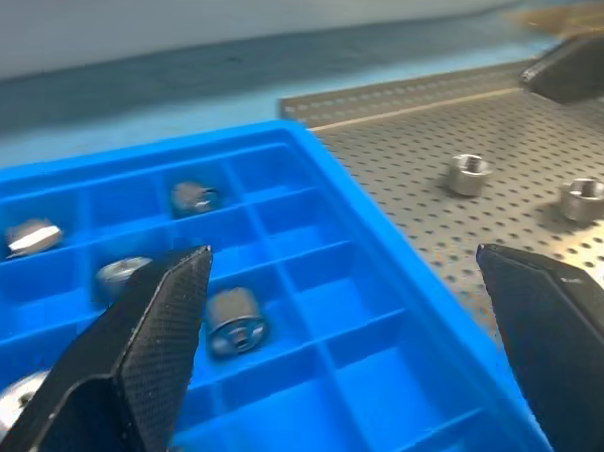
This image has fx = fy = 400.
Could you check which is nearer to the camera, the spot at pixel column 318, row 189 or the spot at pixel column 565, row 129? The spot at pixel column 318, row 189
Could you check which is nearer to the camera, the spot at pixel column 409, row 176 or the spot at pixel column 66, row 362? The spot at pixel column 66, row 362
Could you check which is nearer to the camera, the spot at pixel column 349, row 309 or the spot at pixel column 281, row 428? The spot at pixel column 281, row 428
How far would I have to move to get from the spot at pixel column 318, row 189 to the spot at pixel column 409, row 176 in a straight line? 0.13m
